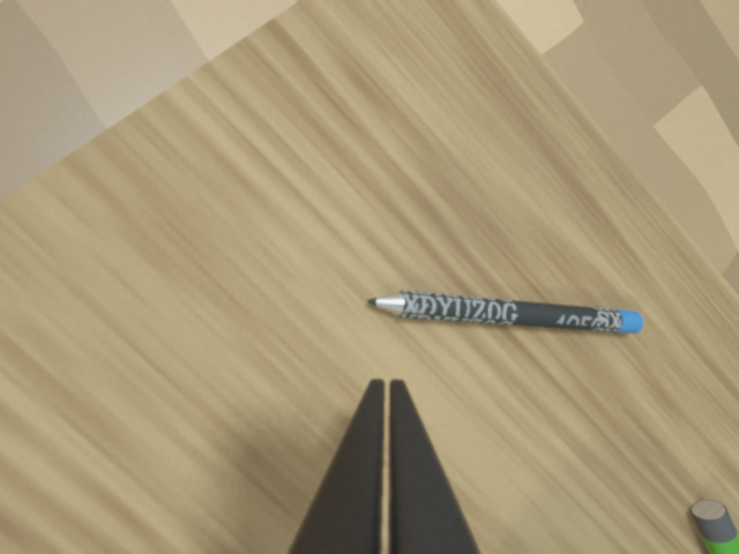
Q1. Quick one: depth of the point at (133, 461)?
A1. 14.0 centimetres.

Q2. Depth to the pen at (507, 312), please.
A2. 17.3 centimetres.

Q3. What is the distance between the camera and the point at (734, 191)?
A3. 23.7 centimetres.

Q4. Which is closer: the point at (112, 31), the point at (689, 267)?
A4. The point at (112, 31).

